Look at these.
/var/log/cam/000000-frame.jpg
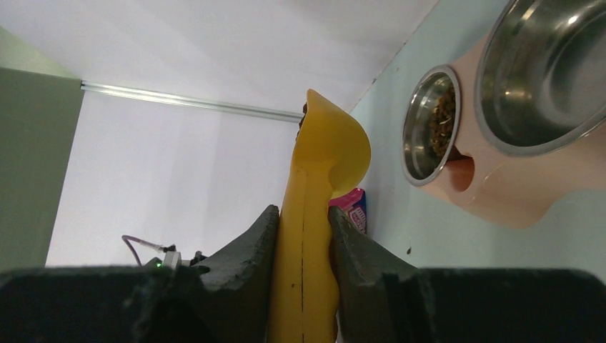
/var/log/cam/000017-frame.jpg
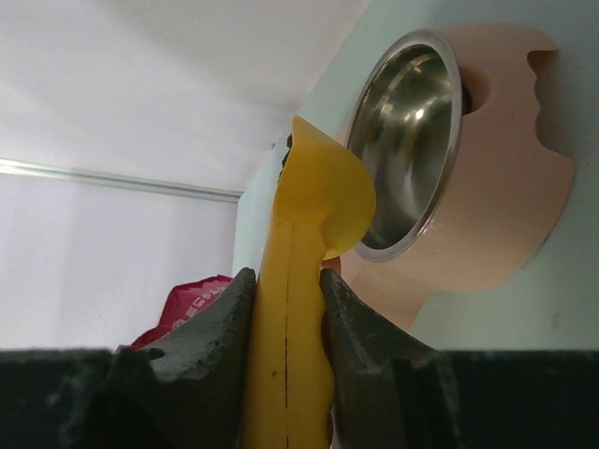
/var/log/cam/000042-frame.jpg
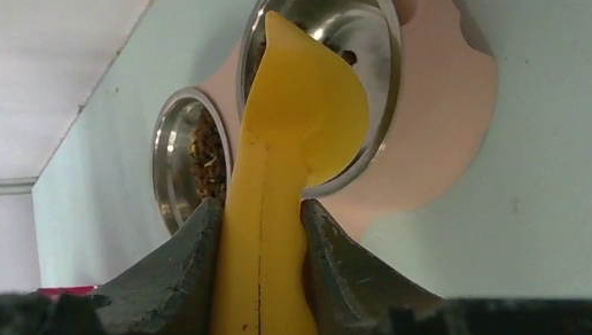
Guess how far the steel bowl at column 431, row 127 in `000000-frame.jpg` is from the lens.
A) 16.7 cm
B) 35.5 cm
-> B) 35.5 cm
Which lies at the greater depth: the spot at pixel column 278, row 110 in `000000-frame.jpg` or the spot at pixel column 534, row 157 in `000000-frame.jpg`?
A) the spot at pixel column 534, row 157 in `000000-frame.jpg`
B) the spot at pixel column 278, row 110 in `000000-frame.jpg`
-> B) the spot at pixel column 278, row 110 in `000000-frame.jpg`
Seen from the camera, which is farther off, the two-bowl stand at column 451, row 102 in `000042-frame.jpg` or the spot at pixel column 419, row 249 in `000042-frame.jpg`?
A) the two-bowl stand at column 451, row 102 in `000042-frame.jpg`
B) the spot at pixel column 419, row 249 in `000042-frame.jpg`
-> B) the spot at pixel column 419, row 249 in `000042-frame.jpg`
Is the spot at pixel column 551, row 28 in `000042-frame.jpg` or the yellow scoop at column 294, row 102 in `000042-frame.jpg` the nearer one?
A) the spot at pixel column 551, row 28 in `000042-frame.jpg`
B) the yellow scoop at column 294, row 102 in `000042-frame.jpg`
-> B) the yellow scoop at column 294, row 102 in `000042-frame.jpg`
